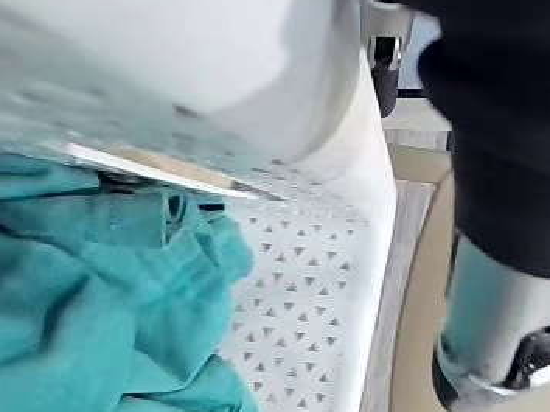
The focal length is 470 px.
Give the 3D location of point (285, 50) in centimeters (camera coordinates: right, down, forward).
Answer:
(0.2, -2.2, 6.9)

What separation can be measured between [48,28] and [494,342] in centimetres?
8.8

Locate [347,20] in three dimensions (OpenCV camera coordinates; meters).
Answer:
(0.012, -0.029, 0.074)

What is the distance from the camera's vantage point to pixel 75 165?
0.167 metres

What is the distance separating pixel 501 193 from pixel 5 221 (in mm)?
149

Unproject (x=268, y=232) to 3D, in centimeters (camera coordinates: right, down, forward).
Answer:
(-0.3, 1.5, 26.4)

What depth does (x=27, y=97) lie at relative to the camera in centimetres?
7.3

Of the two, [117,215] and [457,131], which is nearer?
[457,131]

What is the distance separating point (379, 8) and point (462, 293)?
0.056m

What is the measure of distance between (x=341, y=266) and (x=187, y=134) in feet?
0.594

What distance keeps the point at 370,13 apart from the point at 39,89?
0.050 m

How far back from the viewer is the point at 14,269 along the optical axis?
0.502 ft

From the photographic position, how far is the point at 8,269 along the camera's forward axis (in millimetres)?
152

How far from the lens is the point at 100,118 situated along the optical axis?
8.3cm

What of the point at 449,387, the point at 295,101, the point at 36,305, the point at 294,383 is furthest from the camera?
the point at 294,383

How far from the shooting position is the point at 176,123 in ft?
0.258

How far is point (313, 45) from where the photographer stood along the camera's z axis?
2.84 inches

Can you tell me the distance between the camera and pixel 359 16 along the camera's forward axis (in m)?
0.081

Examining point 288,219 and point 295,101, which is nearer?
point 295,101

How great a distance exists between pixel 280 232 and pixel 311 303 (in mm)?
43

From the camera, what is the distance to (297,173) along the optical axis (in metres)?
0.112

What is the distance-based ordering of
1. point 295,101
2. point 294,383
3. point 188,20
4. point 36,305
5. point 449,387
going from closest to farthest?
point 188,20 → point 295,101 → point 449,387 → point 36,305 → point 294,383

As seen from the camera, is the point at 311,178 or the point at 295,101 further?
the point at 311,178
